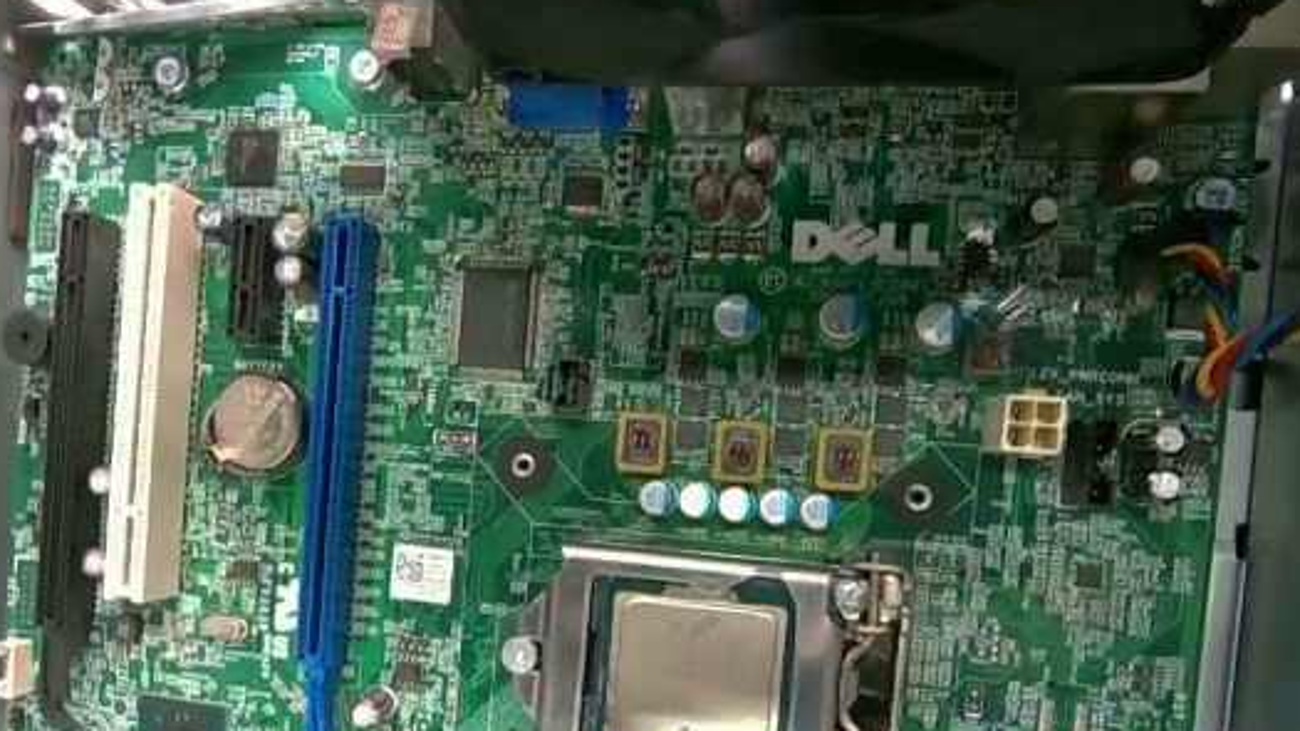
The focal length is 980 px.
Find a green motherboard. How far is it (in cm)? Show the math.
Pixel: (602, 323)
Endpoints: (182, 517), (1208, 571)
Size in pixels = sqrt((1208 - 182)^2 + (571 - 517)^2) = 1027 px
Physical size: about 20.1 cm
Depth = focal length * physical size / size in pixels = 980 * 20.1 / 1027 = 19.2 cm
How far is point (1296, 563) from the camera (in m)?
0.163
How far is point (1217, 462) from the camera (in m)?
0.171
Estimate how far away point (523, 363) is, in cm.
19.7
